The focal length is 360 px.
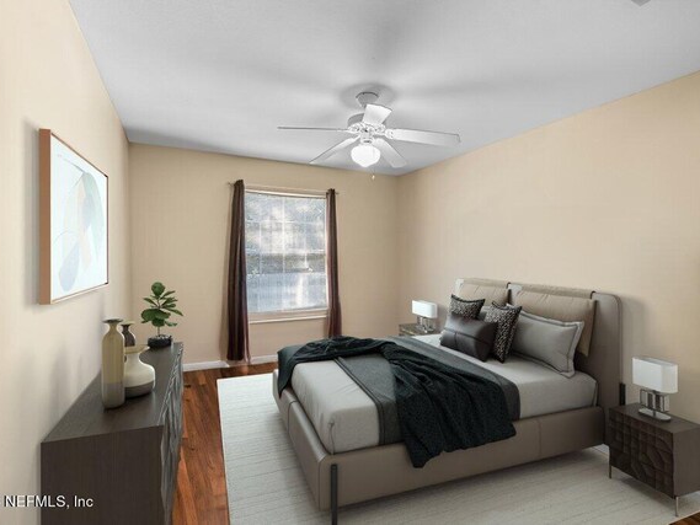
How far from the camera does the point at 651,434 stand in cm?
223

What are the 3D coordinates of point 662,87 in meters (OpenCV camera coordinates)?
(2.18, -1.22, 2.56)

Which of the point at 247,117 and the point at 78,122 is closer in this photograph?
the point at 78,122

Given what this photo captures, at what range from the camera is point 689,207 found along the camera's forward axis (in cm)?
241

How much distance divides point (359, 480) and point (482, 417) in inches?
34.4

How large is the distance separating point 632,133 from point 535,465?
2548 millimetres

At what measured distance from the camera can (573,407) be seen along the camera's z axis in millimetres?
2689

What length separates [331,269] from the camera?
5.25m

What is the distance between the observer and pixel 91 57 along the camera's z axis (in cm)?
227

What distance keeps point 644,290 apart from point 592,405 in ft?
3.05

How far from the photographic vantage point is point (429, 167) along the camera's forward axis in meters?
5.08

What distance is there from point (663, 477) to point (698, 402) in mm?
566

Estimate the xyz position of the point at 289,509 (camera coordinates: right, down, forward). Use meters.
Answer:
(-0.36, 1.48, 2.17)

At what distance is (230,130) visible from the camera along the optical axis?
3686 mm

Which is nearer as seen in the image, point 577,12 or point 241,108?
point 577,12

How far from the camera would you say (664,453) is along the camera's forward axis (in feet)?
7.05

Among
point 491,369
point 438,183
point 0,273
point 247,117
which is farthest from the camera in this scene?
point 438,183

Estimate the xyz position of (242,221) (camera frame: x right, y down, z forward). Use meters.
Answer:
(-1.39, -0.53, 4.69)

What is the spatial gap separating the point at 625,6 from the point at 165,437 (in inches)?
119

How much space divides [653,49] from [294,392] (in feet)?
10.7

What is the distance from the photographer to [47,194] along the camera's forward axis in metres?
1.47

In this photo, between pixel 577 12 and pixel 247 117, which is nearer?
pixel 577 12

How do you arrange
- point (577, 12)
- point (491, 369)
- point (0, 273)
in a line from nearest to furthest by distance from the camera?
point (0, 273) → point (577, 12) → point (491, 369)
